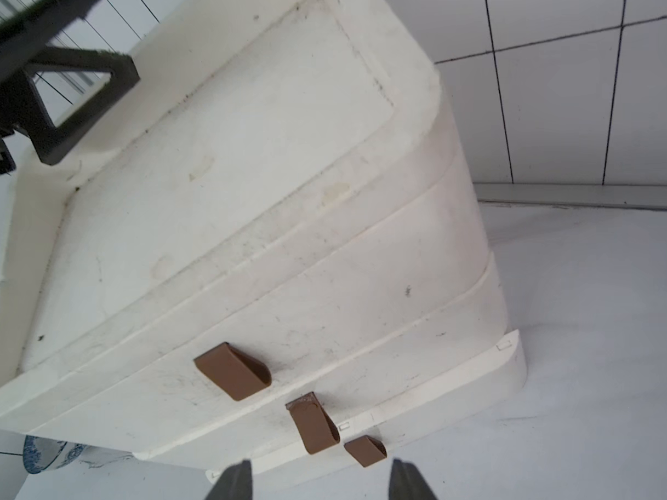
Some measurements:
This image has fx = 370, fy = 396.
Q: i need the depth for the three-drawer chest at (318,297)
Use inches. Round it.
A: 6
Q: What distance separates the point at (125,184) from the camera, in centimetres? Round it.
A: 25
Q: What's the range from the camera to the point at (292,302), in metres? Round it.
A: 0.16
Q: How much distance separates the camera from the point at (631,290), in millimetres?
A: 295
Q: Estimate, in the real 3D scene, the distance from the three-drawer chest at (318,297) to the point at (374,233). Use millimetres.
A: 38
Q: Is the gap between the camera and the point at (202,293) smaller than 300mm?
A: yes
